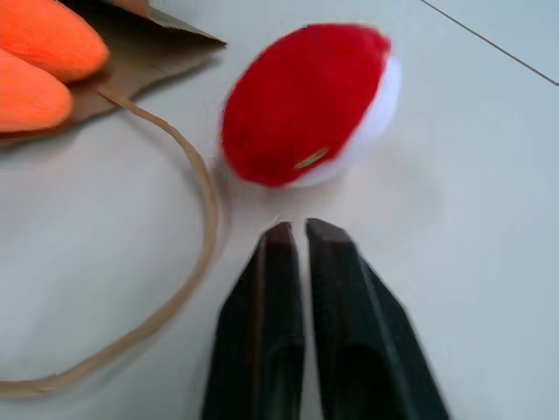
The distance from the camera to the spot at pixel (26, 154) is 5.7 in.
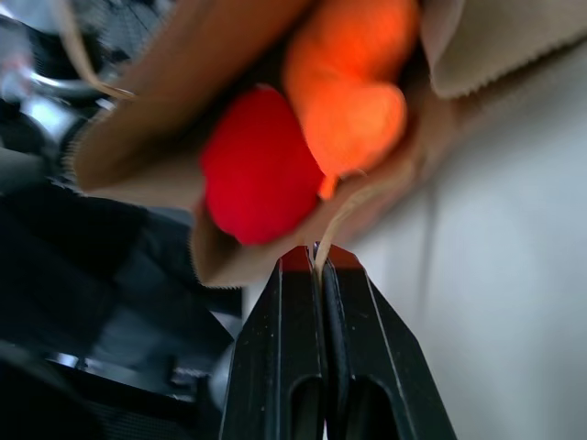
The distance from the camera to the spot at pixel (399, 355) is 2.4 in.
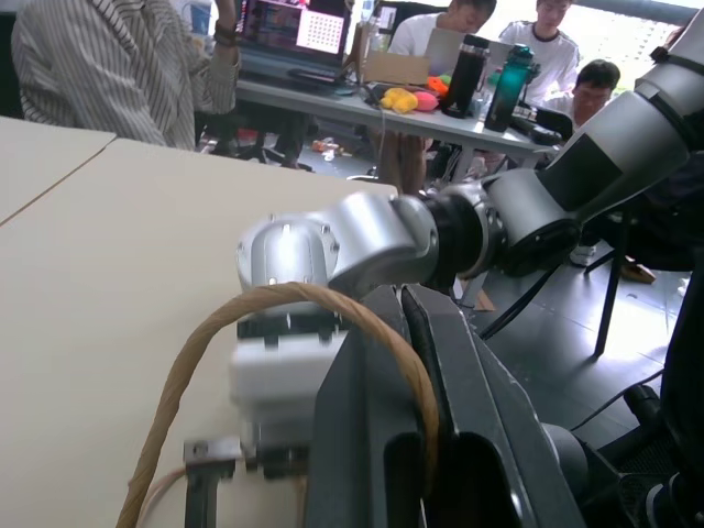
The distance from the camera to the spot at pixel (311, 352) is 5.9 in.
